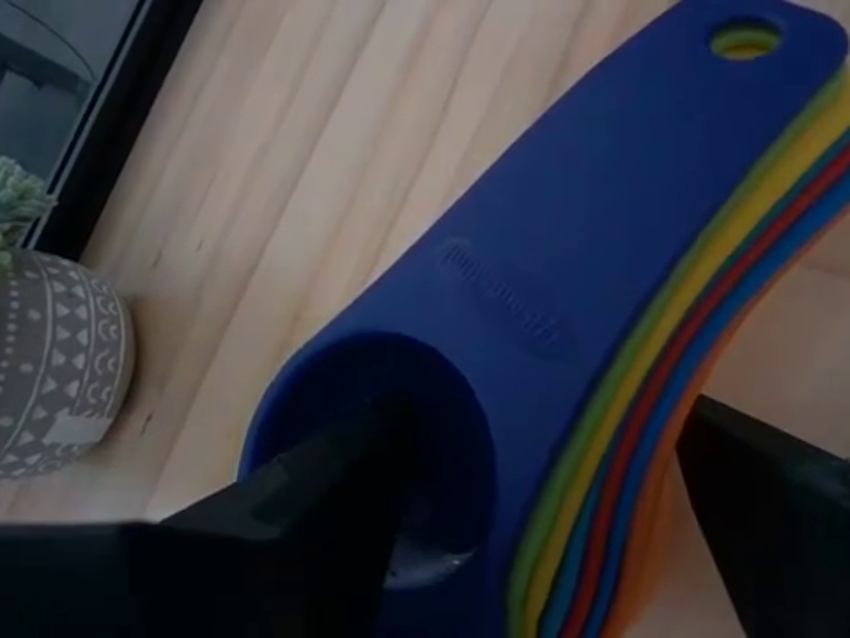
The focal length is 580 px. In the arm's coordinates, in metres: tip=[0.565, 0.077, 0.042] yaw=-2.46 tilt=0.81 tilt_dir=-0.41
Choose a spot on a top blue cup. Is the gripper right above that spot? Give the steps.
Top blue cup: pixel (404, 426)
Spot straight below the gripper: (556, 425)
Error right in the picture ≈ -0.018 m
Error up in the picture ≈ -0.003 m
Picture right, in the arm's axes = (cos(yaw), sin(yaw)) = (cos(-2.46), sin(-2.46)) = (-0.777, -0.630)
Picture up, in the arm's axes = (-sin(yaw), cos(yaw)) = (0.630, -0.777)
Move = error right · picture right + error up · picture up = -0.018 · (-0.777, -0.630) + (-0.003) · (0.630, -0.777) = (0.012, 0.014) m
Target = tip + move = (0.565, 0.077) + (0.012, 0.014) = (0.577, 0.091) m
Length of the move = √(0.012² + 0.014²) = 0.018 m
Lined up (within 0.02 m)? 0.018 < 0.02, so yes
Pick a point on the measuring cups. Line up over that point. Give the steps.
Measuring cups: pixel (643, 266)
Spot straight below the gripper: (556, 425)
Error right in the picture ≈ 0.025 m
Error up in the picture ≈ 0.015 m
Picture right, in the arm's axes = (cos(yaw), sin(yaw)) = (cos(-2.46), sin(-2.46)) = (-0.777, -0.630)
Picture up, in the arm's axes = (-sin(yaw), cos(yaw)) = (0.630, -0.777)
Move = error right · picture right + error up · picture up = 0.025 · (-0.777, -0.630) + 0.015 · (0.630, -0.777) = (-0.010, -0.027) m
Target = tip + move = (0.565, 0.077) + (-0.010, -0.027) = (0.555, 0.050) m
Length of the move = √((-0.010)² + (-0.027)²) = 0.029 m
Lined up before moving (within 0.02 m)? 0.029 ≥ 0.02, so no
